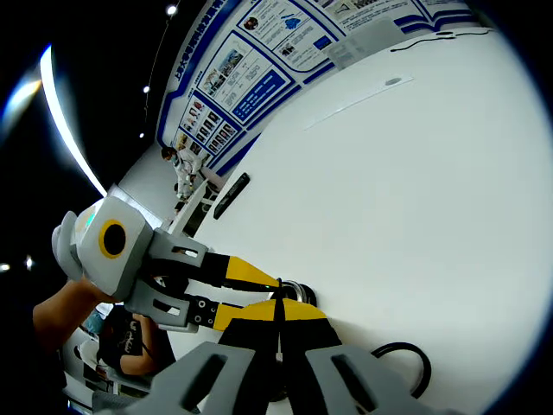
How far is the spot at (330, 206) from the spot at (135, 175)? (Unit: centimetres) Just the number.
=> 479
From the camera's point of view, how much farther is the spot at (333, 100) than the spot at (261, 232)? (Unit: centimetres) Just the number.
=> 15
The spot at (393, 111) is how far from the camera? (Unit: centimetres) Just the number.
=> 20
Between the spot at (330, 206) and the spot at (135, 175), what's closest to the camera?
=> spot at (330, 206)
